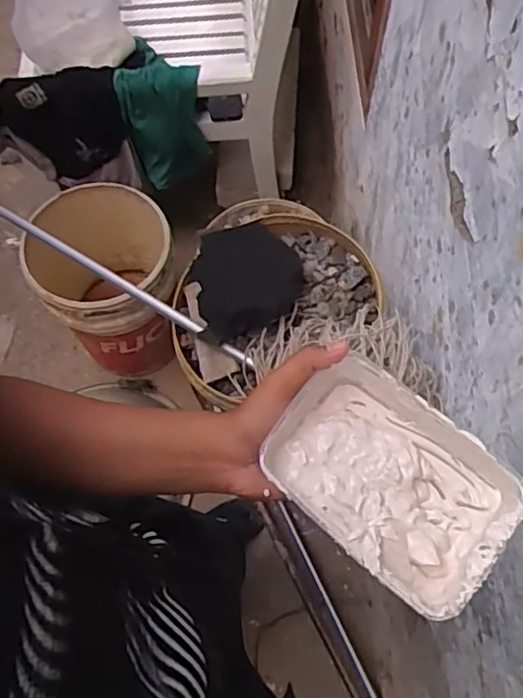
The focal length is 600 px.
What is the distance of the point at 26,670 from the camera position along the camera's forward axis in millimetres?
276

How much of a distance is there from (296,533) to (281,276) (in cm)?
87.3

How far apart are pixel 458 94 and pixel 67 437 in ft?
1.931

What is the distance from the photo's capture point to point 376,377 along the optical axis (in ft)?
1.472

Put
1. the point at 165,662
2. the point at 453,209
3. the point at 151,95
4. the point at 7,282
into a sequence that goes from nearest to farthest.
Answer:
the point at 165,662 → the point at 453,209 → the point at 151,95 → the point at 7,282

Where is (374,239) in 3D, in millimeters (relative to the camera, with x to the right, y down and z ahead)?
(223, -216, 1208)

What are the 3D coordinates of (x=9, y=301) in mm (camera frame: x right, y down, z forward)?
(-747, -141, 1780)

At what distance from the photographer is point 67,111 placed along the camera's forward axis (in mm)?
1422

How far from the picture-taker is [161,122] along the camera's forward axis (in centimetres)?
145.2

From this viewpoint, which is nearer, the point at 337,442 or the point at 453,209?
the point at 337,442

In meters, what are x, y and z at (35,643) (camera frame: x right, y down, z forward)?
(-0.108, 0.140, 0.283)

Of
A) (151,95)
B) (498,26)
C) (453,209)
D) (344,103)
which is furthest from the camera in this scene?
(344,103)

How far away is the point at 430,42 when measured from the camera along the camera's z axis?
83.8cm

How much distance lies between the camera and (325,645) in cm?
132.7

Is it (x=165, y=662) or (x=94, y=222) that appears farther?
(x=94, y=222)

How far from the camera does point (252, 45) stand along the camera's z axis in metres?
1.605

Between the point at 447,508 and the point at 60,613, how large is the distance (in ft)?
0.901

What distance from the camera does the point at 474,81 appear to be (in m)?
0.663

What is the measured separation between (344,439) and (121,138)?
1.248 metres

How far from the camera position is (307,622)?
1372 mm

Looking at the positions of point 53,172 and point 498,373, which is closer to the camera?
point 498,373

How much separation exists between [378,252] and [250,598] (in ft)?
2.822

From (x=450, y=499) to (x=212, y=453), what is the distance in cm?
17.7
